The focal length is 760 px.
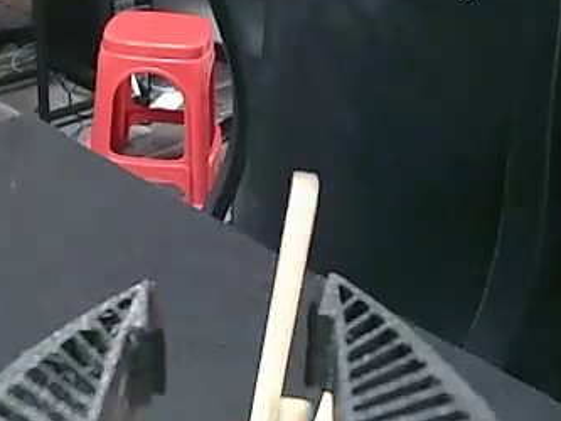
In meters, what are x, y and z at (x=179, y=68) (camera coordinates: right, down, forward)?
(-0.191, -0.270, 1.425)

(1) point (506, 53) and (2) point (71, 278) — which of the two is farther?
(1) point (506, 53)

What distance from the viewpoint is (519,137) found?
2.003 ft

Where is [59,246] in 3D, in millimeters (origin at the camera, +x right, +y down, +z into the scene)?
(-144, 24, 493)

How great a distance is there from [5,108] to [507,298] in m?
1.578

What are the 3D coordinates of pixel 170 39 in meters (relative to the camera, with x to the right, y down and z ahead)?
(-0.211, -0.331, 1.453)

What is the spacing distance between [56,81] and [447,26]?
5.375ft

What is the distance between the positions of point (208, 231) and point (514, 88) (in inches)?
10.19

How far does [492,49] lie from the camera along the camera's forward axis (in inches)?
22.85

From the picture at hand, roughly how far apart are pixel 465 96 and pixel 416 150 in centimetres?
6.9

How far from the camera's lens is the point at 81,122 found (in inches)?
75.33

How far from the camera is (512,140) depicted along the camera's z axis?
615mm

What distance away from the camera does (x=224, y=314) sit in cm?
45.6

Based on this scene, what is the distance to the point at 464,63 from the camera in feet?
1.967

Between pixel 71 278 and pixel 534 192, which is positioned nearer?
pixel 71 278

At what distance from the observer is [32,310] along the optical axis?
17.35 inches

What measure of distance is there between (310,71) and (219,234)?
22.8 cm

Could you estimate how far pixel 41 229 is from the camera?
505 mm

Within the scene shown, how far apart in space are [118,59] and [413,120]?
3.016 ft

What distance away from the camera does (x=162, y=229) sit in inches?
20.42
